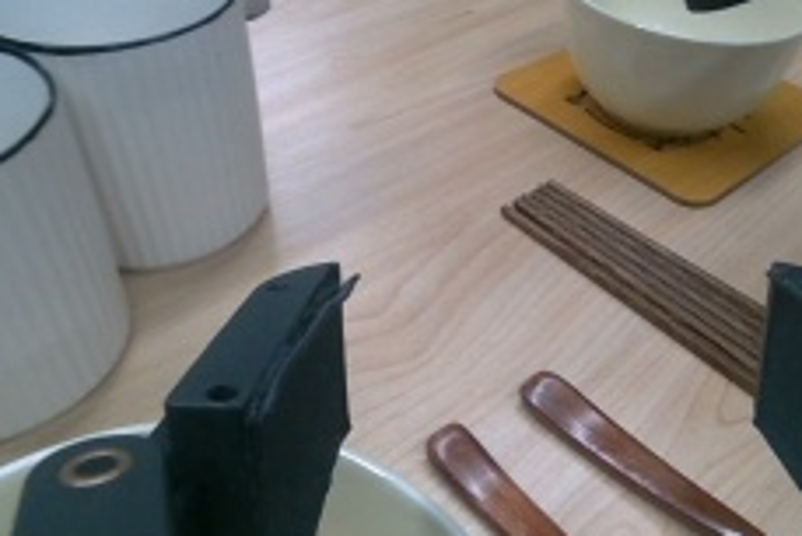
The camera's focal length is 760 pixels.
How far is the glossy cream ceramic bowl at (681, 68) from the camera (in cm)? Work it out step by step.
Real span ≈ 9.8 cm
Edge pixels: (569, 7), (778, 76)
Apparent span = √((778 - 569)² + (76 - 7)²) = 220 px
Distance from the camera = focal length × real span / apparent span = 760 × 9.8 / 220 = 33.9 cm
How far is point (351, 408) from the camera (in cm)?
25.3
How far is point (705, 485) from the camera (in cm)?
23.9
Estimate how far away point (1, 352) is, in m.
0.210
